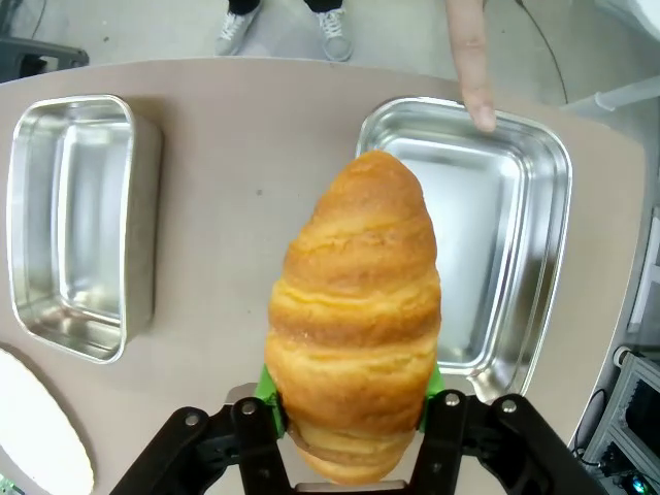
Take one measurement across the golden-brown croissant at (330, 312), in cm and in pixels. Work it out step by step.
True size ≈ 5.6 cm
Endpoints: (269, 304), (439, 328)
Size in the image = √((439 − 269)² + (328 − 304)²) = 172 px
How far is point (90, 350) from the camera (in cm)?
23.1
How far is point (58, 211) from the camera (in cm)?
26.2
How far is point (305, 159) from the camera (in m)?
0.24
